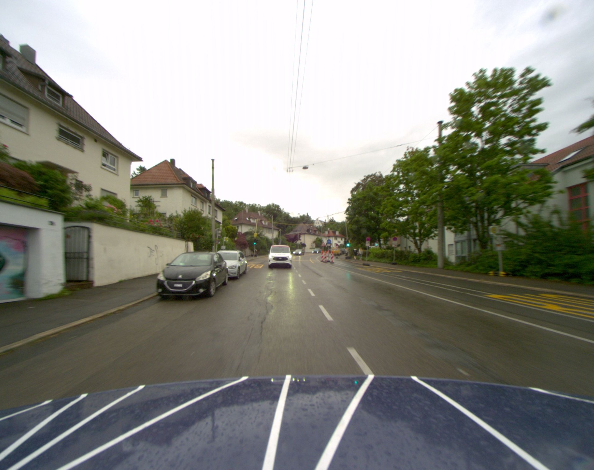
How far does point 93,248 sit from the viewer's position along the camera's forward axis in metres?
8.51

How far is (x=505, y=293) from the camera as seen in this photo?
8655 millimetres

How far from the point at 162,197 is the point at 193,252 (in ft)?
48.4

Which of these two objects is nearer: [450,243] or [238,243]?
[450,243]

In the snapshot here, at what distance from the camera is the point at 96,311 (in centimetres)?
599

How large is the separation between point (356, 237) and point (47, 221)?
3958 centimetres

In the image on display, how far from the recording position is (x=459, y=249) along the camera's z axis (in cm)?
2559

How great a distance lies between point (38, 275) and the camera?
6472mm

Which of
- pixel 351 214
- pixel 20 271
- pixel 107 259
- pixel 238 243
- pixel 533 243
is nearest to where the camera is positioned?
pixel 20 271

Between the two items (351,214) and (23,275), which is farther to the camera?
(351,214)

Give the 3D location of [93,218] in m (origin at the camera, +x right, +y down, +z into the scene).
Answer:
(-7.56, -0.60, 8.86)

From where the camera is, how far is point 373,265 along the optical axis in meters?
23.7

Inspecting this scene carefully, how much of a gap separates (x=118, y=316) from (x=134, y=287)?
380 cm

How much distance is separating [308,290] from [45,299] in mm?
8245

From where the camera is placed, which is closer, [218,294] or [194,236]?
[218,294]

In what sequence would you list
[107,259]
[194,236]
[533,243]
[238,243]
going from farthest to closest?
1. [238,243]
2. [194,236]
3. [533,243]
4. [107,259]

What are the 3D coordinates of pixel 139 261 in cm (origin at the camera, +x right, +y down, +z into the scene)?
(-741, 128, 1119)

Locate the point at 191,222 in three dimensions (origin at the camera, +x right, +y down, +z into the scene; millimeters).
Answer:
(-10327, -1189, 23674)

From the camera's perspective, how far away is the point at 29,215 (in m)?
6.45

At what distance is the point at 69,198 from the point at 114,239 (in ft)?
7.98

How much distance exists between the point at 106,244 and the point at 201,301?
4.92m

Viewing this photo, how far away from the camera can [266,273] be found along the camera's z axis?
16.8 metres

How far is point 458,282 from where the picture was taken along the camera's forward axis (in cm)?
1196
